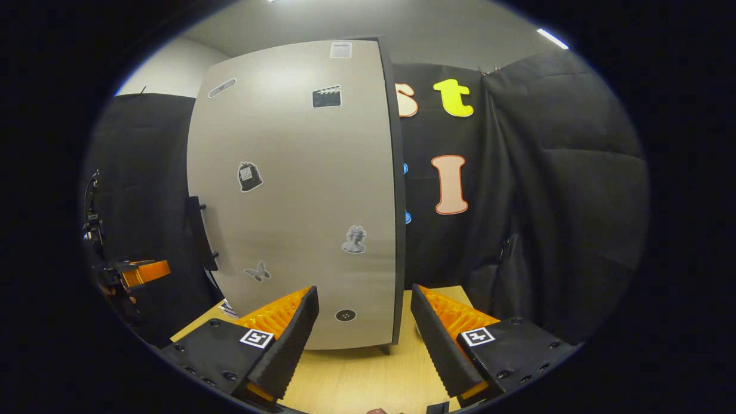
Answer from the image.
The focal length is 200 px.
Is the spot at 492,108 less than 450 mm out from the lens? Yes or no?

no

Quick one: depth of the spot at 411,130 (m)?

0.793 m

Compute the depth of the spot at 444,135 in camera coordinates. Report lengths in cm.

78.9 cm

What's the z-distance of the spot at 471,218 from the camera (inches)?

33.3 in

